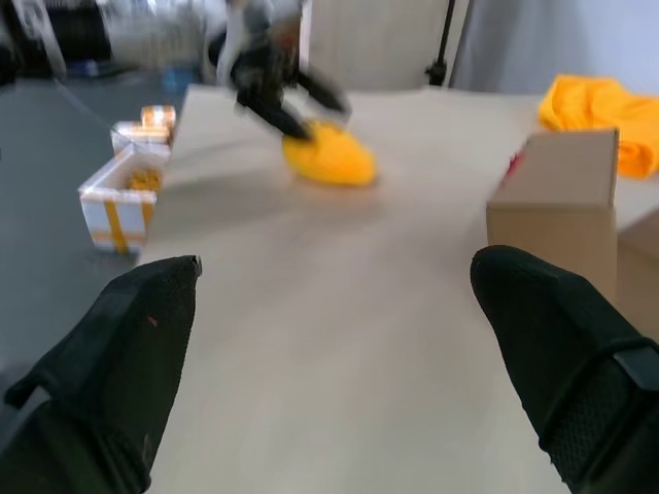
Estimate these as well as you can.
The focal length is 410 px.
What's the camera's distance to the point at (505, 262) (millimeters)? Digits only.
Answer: 87
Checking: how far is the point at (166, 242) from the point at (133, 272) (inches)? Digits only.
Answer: 10.1
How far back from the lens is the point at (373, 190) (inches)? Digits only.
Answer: 16.4
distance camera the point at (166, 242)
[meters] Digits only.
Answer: 0.323
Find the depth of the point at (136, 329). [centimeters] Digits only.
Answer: 6.5
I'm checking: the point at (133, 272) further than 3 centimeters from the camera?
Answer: Yep.
